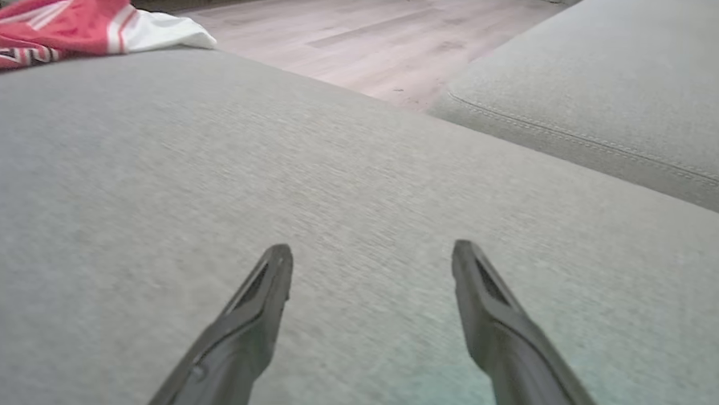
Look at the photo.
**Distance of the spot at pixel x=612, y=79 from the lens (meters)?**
0.437

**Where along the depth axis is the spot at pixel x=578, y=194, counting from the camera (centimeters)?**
21.3

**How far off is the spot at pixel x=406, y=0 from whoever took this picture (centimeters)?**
271.0

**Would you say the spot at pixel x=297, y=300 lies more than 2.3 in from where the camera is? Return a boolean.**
true

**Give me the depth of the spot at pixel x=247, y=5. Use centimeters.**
233.2

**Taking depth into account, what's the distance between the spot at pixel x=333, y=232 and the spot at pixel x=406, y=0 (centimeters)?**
290.3

